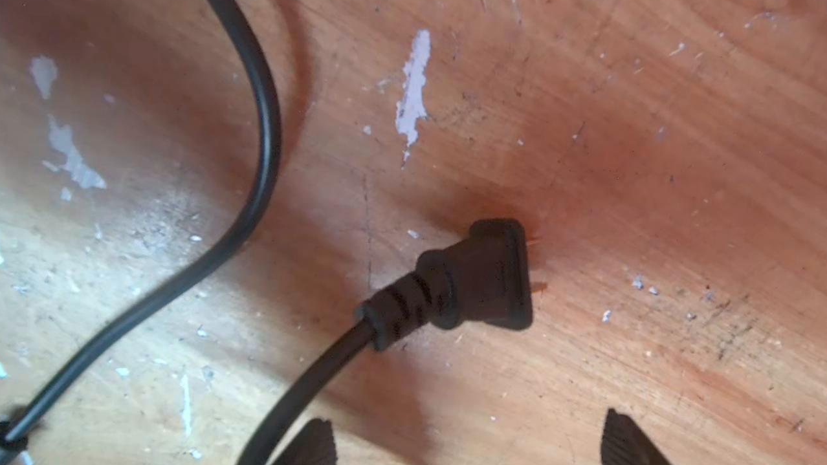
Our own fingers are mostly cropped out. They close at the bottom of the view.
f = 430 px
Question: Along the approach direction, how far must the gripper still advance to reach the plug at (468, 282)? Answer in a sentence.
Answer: I'd say 1.1 inches.

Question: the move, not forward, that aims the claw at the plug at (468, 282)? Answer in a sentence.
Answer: 0.1 inches left and 0.7 inches up should do it.

